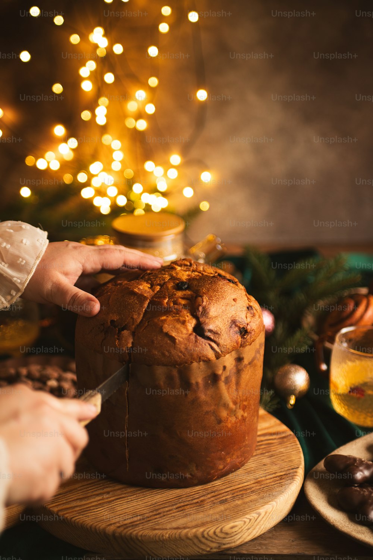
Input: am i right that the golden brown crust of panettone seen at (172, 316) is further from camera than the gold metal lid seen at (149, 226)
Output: no
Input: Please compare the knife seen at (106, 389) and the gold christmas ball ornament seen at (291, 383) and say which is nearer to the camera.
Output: the knife
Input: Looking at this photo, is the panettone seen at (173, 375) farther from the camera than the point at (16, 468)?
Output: yes
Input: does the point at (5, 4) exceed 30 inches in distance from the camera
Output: yes
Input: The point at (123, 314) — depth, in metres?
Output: 0.677 metres
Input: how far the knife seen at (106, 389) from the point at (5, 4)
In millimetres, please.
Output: 761 millimetres
